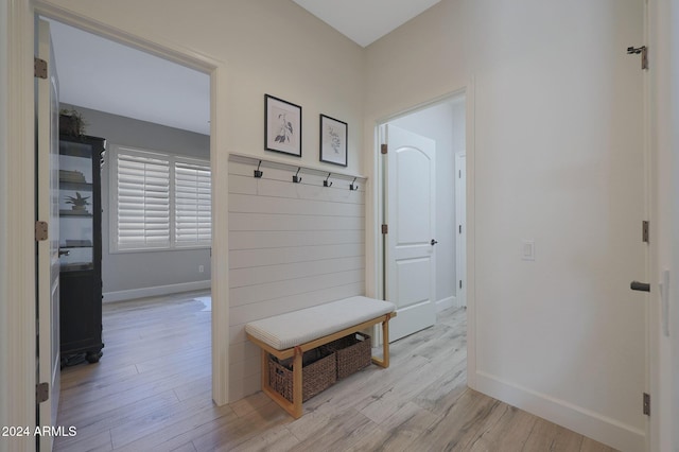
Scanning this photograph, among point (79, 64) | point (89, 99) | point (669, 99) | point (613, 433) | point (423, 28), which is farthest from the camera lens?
point (89, 99)

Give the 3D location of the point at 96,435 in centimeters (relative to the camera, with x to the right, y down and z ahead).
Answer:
(-133, 115, 160)

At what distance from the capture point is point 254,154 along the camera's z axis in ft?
6.65

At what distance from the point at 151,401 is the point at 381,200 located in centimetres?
236

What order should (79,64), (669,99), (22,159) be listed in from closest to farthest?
(669,99)
(22,159)
(79,64)

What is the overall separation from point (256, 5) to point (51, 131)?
1.50m

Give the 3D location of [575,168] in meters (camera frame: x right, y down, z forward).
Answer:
(1.33, -0.33, 1.65)

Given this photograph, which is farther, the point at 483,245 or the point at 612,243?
the point at 483,245

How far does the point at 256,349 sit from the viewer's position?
2.04 m

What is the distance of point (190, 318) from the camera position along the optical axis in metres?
3.64

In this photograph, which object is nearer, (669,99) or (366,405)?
(669,99)

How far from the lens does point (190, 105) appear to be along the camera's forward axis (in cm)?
400

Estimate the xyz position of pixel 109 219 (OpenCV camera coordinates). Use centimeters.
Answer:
(-343, -10, 438)

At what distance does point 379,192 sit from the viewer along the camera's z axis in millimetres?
2816

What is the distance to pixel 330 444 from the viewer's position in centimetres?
155

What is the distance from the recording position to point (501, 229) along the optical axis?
1940 mm

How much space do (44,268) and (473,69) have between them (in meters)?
2.75

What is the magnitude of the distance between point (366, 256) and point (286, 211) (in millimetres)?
971

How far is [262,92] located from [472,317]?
2.19 metres

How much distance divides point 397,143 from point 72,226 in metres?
2.98

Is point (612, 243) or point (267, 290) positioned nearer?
point (612, 243)

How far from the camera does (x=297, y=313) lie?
219cm

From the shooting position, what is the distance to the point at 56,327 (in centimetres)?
179
